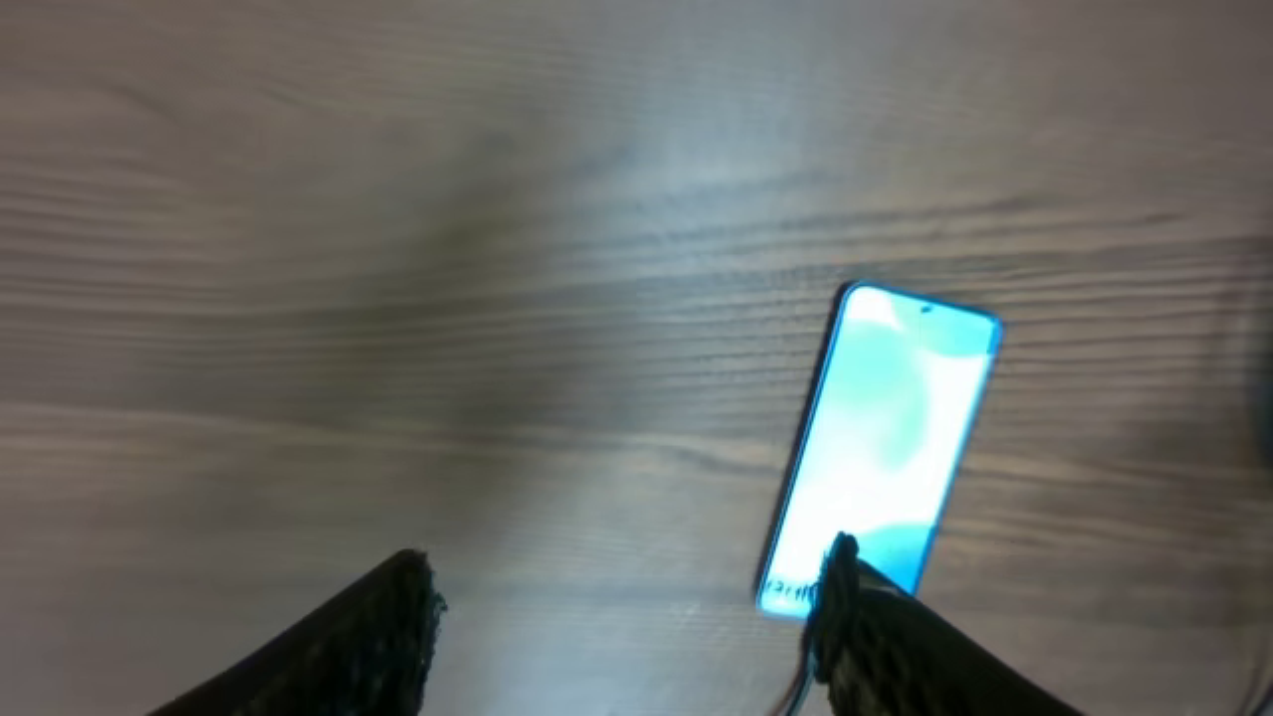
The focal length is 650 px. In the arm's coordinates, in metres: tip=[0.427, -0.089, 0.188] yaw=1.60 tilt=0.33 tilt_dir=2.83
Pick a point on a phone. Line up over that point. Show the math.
Phone: at (911, 345)
Spot straight below the gripper: (586, 373)
Gap right in the picture ~ 0.140 m
Gap up in the picture ~ 0.014 m
Picture right, in the arm's axes = (cos(yaw), sin(yaw)) = (cos(1.60), sin(1.60)) = (-0.029, 1.000)
Picture up, in the arm's axes = (-sin(yaw), cos(yaw)) = (-1.000, -0.029)
Move = gap right * picture right + gap up * picture up = 0.140 * (-0.029, 1.000) + 0.014 * (-1.000, -0.029) = (-0.018, 0.140) m
Goal = tip + move = (0.427, -0.089) + (-0.018, 0.140) = (0.409, 0.051) m
Length of the move = sqrt((-0.018)**2 + 0.140**2) = 0.141 m
Lined up already (within 0.02 m)? 0.141 >= 0.02, so no
